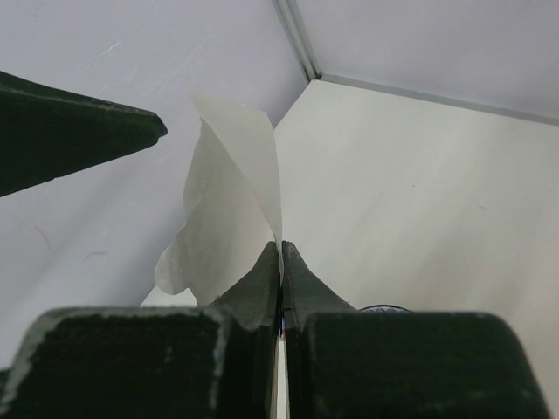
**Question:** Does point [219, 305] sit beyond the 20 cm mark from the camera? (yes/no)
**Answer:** no

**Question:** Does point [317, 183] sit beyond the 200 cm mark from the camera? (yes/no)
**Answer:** no

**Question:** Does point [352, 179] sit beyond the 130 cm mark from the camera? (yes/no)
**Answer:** no

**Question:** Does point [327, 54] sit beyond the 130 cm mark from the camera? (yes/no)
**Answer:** no

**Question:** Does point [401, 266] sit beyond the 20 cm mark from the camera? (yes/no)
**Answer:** yes

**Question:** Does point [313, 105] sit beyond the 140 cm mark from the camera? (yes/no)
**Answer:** no

